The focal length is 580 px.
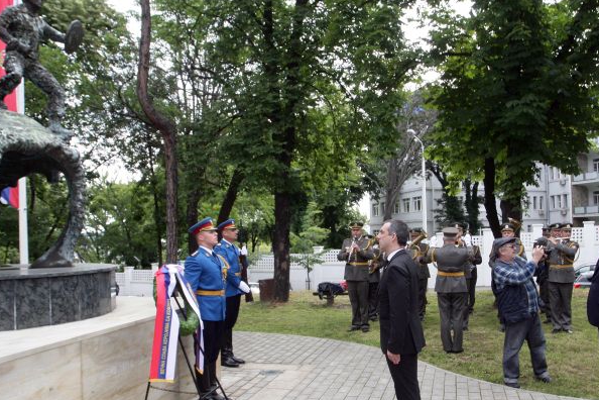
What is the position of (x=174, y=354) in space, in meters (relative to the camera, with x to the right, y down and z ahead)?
(-1.14, 1.41, 5.30)

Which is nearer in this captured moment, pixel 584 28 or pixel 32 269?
pixel 32 269

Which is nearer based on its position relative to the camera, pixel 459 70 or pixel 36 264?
pixel 36 264

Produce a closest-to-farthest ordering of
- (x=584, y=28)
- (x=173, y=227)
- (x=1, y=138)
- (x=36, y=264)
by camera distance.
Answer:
(x=1, y=138)
(x=36, y=264)
(x=173, y=227)
(x=584, y=28)

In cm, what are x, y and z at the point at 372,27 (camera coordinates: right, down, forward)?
(178, -417, 1409)

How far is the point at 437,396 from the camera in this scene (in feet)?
22.1

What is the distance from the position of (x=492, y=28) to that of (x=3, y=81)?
32.7ft

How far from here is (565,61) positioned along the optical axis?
41.7 ft

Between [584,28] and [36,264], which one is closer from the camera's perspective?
[36,264]

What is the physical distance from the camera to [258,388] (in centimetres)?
727

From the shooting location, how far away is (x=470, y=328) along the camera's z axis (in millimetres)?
11567

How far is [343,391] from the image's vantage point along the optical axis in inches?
278

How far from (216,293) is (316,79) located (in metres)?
12.4

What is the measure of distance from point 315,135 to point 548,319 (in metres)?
9.66

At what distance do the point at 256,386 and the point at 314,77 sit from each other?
1211cm

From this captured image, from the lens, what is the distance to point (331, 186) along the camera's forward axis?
21.2 meters

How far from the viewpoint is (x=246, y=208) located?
2947 centimetres

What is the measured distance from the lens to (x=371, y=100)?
14652 millimetres

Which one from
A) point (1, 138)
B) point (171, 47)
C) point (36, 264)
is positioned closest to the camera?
point (1, 138)

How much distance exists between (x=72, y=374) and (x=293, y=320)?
31.2ft

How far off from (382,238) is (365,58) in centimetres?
1016

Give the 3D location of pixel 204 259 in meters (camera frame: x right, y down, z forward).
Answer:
(-1.05, 0.65, 6.40)

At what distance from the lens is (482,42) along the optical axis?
1276cm
